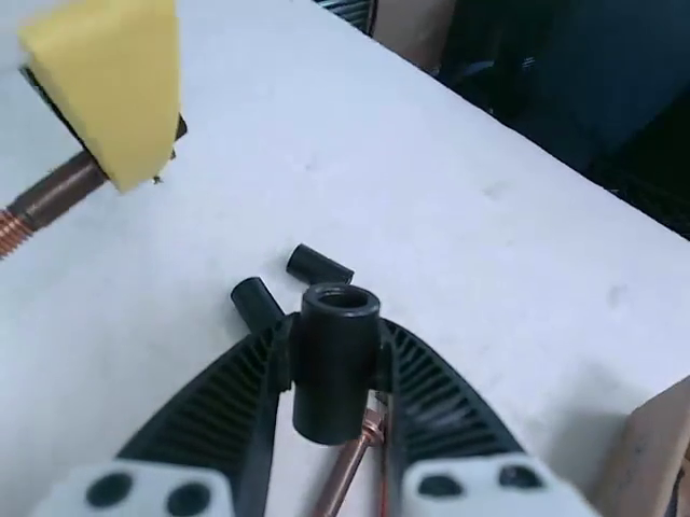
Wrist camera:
So how far away from us is the surface at x=410, y=494 in this picture? -> 7.4 cm
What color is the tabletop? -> The tabletop is white.
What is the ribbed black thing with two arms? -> It is the gripper, with two ribbed fingers.
Which is nearer to the camera, would you say: the surface at x=302, y=489 or the black sleeve at x=333, y=333? -> the black sleeve at x=333, y=333
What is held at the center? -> A hollow cylindrical sleeve
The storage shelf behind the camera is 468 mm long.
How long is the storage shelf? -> The storage shelf is 468 mm long.
Let me know the depth of the surface at x=226, y=434. -> 8.8 cm
